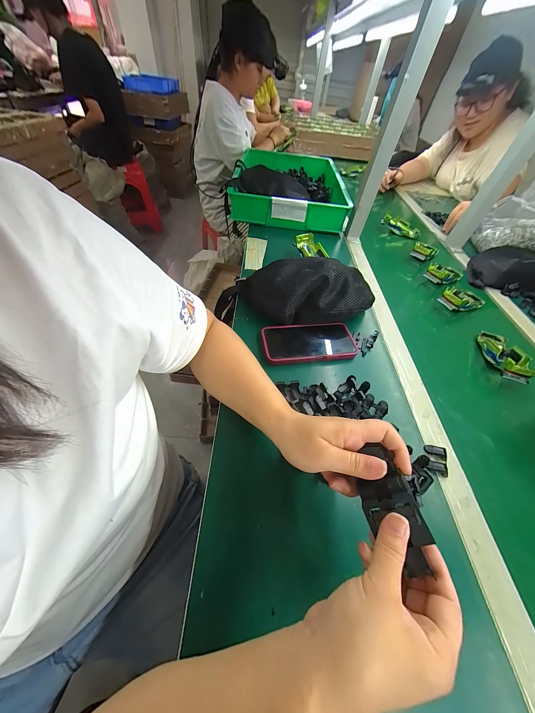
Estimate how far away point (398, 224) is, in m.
0.770
